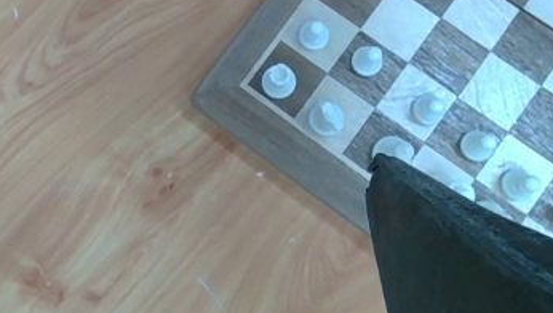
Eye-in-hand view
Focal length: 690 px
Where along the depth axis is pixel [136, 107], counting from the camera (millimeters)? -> approximately 394 mm
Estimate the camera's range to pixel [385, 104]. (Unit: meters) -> approximately 0.37 m
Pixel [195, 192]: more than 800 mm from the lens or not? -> no
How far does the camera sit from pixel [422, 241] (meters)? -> approximately 0.12 m
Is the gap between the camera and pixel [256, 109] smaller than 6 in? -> no
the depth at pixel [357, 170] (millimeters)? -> approximately 372 mm
